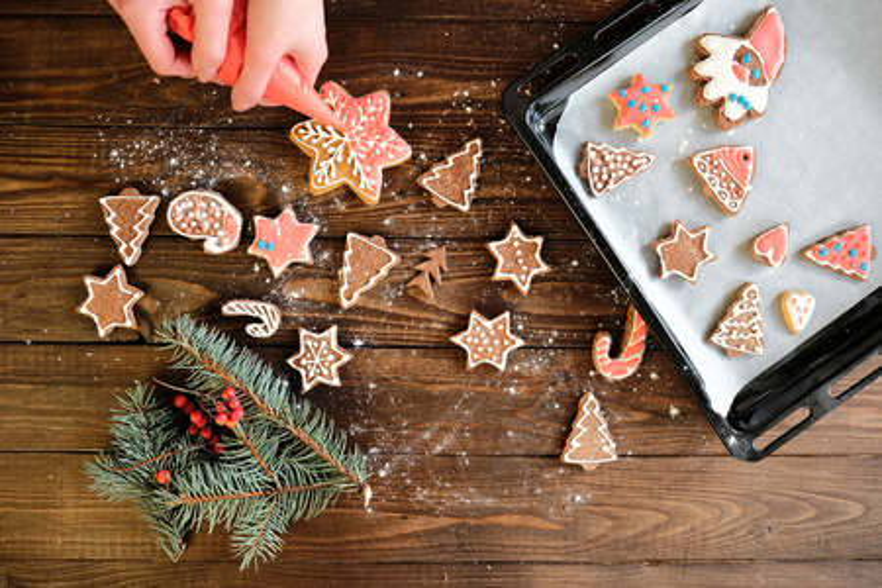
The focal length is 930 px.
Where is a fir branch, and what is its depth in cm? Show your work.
Position in the image: (261, 392)
Edge pixels: (165, 322), (369, 487)
Span in the image = √((369 − 165)² + (487 − 322)²) = 262 px
True span ≈ 22.7 cm
Distance = focal length × true span ÷ span in the image = 930 × 22.7 ÷ 262 = 80.6 cm
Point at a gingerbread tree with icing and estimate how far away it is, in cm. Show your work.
Position in the image: (588, 436)
Edge pixels: (588, 469), (590, 394)
Span in the image = √((590 − 588)² + (469 − 394)²) = 75 px
True span ≈ 6.8 cm
Distance = focal length × true span ÷ span in the image = 930 × 6.8 ÷ 75 = 84.3 cm
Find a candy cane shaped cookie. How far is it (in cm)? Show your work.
Position in the image: (628, 349)
Edge pixels: (604, 377), (641, 318)
Span in the image = √((641 − 604)² + (377 − 318)²) = 70 px
True span ≈ 6.3 cm
Distance = focal length × true span ÷ span in the image = 930 × 6.3 ÷ 70 = 83.7 cm
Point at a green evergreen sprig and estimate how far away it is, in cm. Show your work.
Position in the image: (249, 463)
Edge pixels: (112, 426), (369, 487)
Span in the image = √((369 − 112)² + (487 − 426)²) = 264 px
True span ≈ 23.0 cm
Distance = focal length × true span ÷ span in the image = 930 × 23.0 ÷ 264 = 81.0 cm
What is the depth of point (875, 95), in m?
0.831
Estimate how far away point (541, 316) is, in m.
0.852
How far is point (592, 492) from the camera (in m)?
0.861
